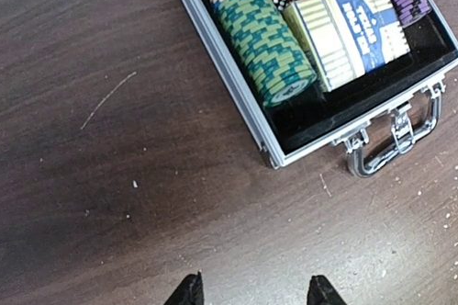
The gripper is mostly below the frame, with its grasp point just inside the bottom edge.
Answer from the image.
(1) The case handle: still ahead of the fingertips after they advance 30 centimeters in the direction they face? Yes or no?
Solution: no
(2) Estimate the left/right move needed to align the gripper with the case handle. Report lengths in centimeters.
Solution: 11.4 centimeters to the right
